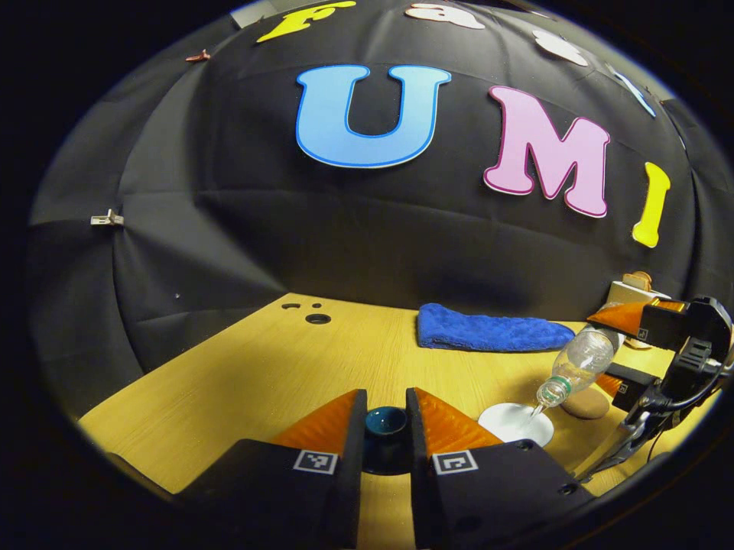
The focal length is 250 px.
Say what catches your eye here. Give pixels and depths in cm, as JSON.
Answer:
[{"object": "lid", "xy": [384, 422], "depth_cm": 11.0}]

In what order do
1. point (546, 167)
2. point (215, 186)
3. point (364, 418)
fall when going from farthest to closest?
point (215, 186) > point (546, 167) > point (364, 418)

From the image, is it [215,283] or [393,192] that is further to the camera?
[215,283]

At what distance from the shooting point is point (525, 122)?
1.099 feet

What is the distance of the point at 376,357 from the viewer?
0.37 meters

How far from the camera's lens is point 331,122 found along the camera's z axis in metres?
0.39

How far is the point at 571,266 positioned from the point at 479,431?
58.1cm

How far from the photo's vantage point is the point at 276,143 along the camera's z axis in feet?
1.41

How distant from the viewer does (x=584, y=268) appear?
0.44 metres

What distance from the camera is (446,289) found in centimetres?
53.7

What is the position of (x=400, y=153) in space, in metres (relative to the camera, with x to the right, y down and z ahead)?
(0.057, -0.257, 0.406)

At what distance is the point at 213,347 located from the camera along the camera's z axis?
327 mm

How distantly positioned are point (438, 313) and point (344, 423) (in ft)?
1.52

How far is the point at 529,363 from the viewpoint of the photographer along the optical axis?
0.34m

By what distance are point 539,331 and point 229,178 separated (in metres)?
0.78

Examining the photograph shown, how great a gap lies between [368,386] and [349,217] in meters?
0.36

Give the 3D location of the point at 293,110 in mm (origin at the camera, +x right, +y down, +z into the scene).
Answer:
(-160, -386, 386)

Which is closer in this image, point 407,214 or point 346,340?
point 346,340
